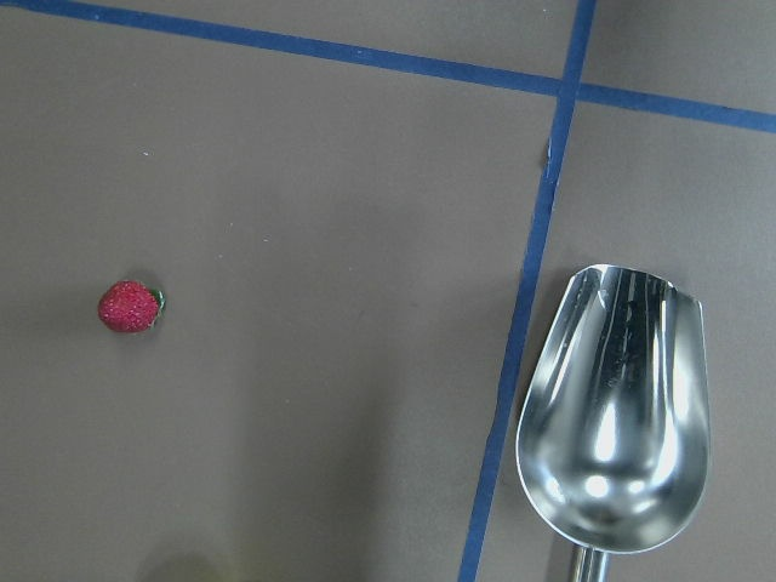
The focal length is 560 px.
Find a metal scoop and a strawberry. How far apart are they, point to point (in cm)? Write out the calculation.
Metal scoop: at (612, 429), depth ≈ 30.3 cm
Strawberry: at (130, 306), depth ≈ 31.8 cm
Offset across the image ≈ 27.6 cm
Depth offset = 31.8 - 30.3 = 1.5 cm
Straight-line distance = √(offset across the image² + depth offset²) = √(27.6² + 1.5²) = 27.6 cm
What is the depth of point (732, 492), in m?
0.318
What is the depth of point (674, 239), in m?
0.315
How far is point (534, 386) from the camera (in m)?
0.315
